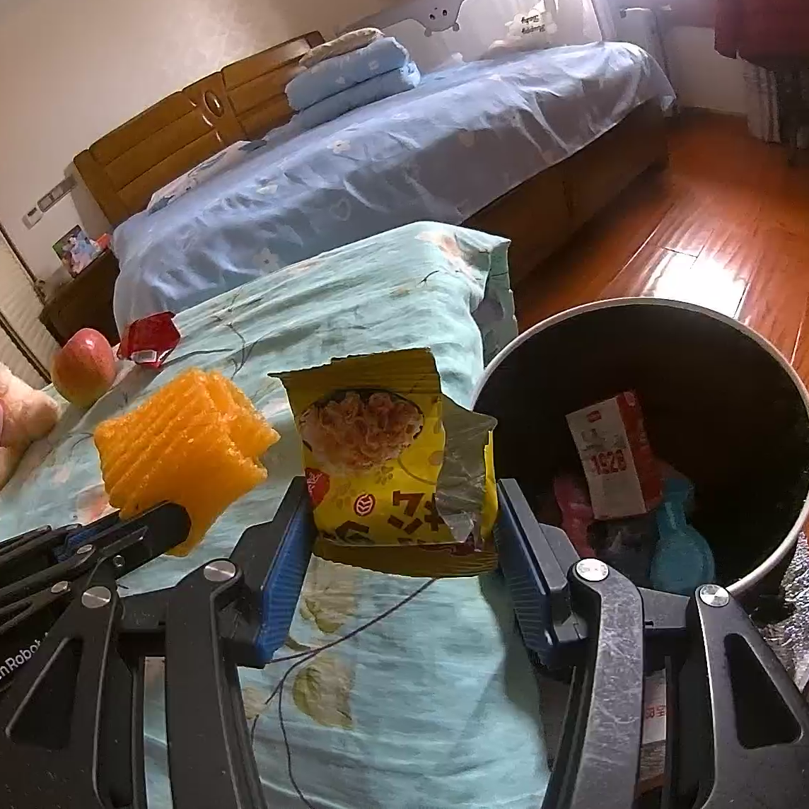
I'd like to know the width of the torn yellow snack bag at pixel (x=392, y=456).
Edge to edge, the torn yellow snack bag at pixel (x=392, y=456) spans 0.047 m.
what depth is the red-and-white carton at pixel (x=615, y=456) at
Looking through the camera, the red-and-white carton at pixel (x=615, y=456) is about 0.267 m away.
Tell me the distance between the camera and the torn yellow snack bag at pixel (x=392, y=456).
The distance from the camera to the torn yellow snack bag at pixel (x=392, y=456) is 0.102 m.
